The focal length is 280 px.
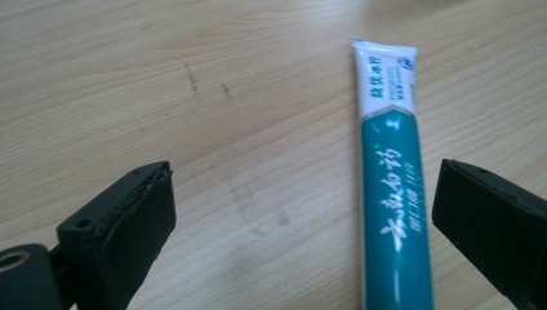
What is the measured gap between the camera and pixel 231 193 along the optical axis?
6.61 inches

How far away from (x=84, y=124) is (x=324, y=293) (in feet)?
0.625

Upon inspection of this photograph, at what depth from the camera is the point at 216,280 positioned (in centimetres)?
14.7

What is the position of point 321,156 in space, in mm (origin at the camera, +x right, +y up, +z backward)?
(30, -1, -176)

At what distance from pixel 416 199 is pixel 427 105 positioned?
0.083 meters

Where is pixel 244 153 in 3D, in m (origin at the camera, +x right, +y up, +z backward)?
(-0.019, 0.001, -0.179)

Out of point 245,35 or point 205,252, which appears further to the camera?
point 245,35

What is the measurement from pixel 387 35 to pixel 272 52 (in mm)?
91

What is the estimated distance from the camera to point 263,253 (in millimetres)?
152

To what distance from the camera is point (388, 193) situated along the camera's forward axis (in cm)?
14.0

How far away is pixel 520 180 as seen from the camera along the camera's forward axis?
0.537 feet

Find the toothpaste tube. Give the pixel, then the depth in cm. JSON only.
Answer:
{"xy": [390, 194], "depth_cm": 13.9}

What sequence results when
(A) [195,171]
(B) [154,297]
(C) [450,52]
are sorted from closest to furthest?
(B) [154,297], (A) [195,171], (C) [450,52]

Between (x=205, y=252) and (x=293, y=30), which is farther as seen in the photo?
(x=293, y=30)

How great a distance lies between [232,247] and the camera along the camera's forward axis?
154 millimetres

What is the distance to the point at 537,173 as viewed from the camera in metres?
0.165

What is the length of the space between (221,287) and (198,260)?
0.019 meters

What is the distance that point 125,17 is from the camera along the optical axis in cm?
24.2
